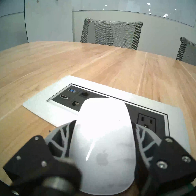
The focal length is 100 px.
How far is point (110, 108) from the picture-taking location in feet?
0.378

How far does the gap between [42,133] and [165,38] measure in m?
2.386

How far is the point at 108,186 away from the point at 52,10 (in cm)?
255.0

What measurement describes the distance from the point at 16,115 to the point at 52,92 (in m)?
0.068

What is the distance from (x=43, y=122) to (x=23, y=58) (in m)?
0.376

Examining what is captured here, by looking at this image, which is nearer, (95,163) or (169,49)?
(95,163)

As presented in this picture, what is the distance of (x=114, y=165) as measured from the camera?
0.074 metres

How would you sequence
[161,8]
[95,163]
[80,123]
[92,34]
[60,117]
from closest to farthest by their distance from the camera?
[95,163], [80,123], [60,117], [92,34], [161,8]

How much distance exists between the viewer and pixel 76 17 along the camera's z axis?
85.46 inches

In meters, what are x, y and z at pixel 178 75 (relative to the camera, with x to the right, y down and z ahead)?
(0.270, -0.075, 0.281)

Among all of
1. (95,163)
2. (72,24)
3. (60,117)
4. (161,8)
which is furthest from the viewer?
(72,24)

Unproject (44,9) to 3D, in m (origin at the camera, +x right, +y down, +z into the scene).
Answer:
(-1.027, -1.665, 1.442)

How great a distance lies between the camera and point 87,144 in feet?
0.281

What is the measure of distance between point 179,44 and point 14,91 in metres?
2.461

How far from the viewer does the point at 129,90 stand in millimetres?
193

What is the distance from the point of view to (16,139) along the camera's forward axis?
0.328ft

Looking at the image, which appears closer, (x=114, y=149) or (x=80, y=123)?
(x=114, y=149)

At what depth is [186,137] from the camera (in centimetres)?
10.7

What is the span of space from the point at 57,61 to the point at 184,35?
2.358m

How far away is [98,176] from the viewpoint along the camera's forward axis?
0.070 metres

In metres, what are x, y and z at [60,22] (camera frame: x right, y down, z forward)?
(-0.858, -1.661, 1.880)

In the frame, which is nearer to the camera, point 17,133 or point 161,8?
point 17,133

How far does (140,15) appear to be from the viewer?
159.3 cm
